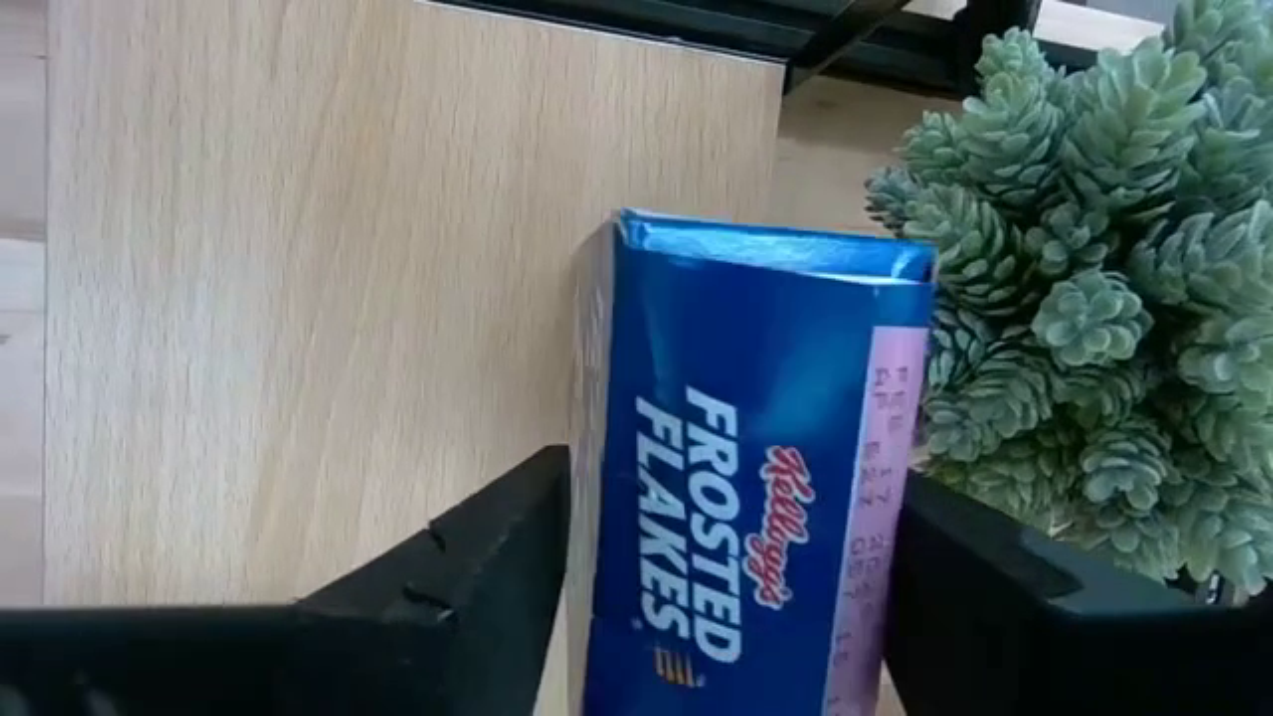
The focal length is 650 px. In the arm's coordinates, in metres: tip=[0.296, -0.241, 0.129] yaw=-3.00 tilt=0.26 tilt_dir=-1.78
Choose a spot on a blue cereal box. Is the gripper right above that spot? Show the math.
Blue cereal box: pixel (746, 468)
Going straight down, the gripper lands at: (711, 468)
Gap right in the image ≈ -0.004 m
Gap up in the image ≈ 0.011 m
Image right, in the arm's axes = (cos(yaw), sin(yaw)) = (cos(-3.00), sin(-3.00)) = (-0.990, -0.141)
Image up, in the arm's axes = (-sin(yaw), cos(yaw)) = (0.141, -0.990)
Move = gap right × image right + gap up × image up = -0.004 × (-0.990, -0.141) + 0.011 × (0.141, -0.990) = (0.006, -0.010) m
Target = tip + move = (0.296, -0.241) + (0.006, -0.010) = (0.302, -0.251) m
Length of the move = √(0.006² + (-0.010)²) = 0.012 m
Lined up (within 0.02 m)? 0.012 < 0.02, so yes
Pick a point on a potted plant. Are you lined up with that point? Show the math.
Potted plant: pixel (1085, 279)
Going straight down, the gripper lands at: (711, 468)
Gap right in the image ≈ 0.079 m
Gap up in the image ≈ 0.032 m
Image right, in the arm's axes = (cos(yaw), sin(yaw)) = (cos(-3.00), sin(-3.00)) = (-0.990, -0.141)
Image up, in the arm's axes = (-sin(yaw), cos(yaw)) = (0.141, -0.990)
Move = gap right × image right + gap up × image up = 0.079 × (-0.990, -0.141) + 0.032 × (0.141, -0.990) = (-0.074, -0.043) m
Target = tip + move = (0.296, -0.241) + (-0.074, -0.043) = (0.222, -0.284) m
Length of the move = √((-0.074)² + (-0.043)²) = 0.086 m
Lined up (within 0.02 m)? 0.086 ≥ 0.02, so no
